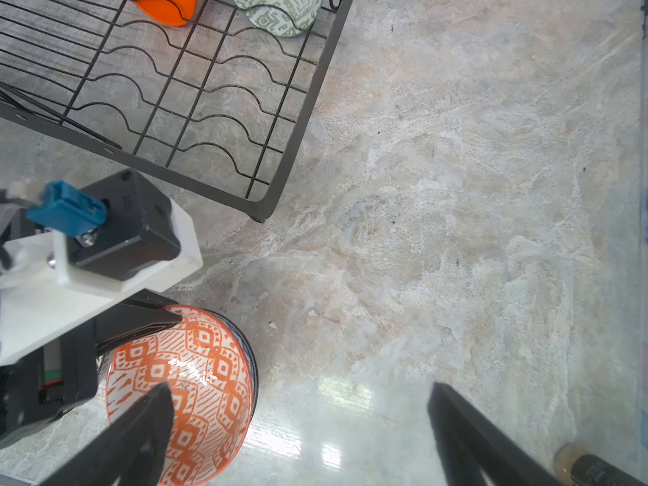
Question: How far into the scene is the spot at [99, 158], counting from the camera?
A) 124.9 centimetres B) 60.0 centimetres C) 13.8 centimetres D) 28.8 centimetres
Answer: D

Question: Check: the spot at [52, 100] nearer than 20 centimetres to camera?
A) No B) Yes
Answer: A

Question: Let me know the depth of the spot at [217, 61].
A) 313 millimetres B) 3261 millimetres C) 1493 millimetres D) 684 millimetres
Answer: A

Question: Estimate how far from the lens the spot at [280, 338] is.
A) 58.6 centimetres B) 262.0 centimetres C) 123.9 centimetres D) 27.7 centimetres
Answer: D

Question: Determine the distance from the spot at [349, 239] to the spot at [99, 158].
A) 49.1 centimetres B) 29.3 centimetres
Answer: B

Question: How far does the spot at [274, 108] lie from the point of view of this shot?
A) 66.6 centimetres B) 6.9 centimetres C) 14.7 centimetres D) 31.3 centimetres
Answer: D

